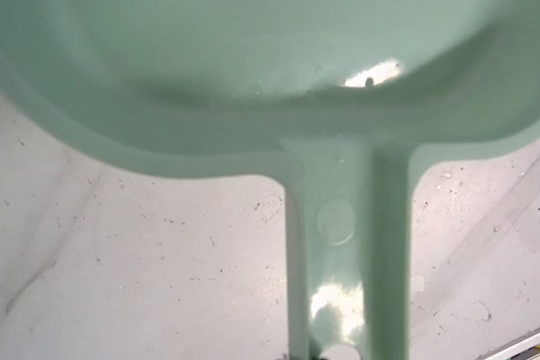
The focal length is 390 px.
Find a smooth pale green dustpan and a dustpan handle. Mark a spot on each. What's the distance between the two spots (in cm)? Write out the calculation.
Smooth pale green dustpan: at (322, 8), depth ≈ 10.3 cm
Dustpan handle: at (349, 194), depth ≈ 8.7 cm
Gap in the image plane ≈ 4.6 cm
Depth gap = 10.3 - 8.7 = 1.6 cm
Straight-line distance = √(gap in the image plane² + depth gap²) = √(4.6² + 1.6²) = 4.9 cm
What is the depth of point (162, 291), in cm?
27.1
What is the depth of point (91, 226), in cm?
25.8
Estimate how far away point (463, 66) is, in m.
0.111
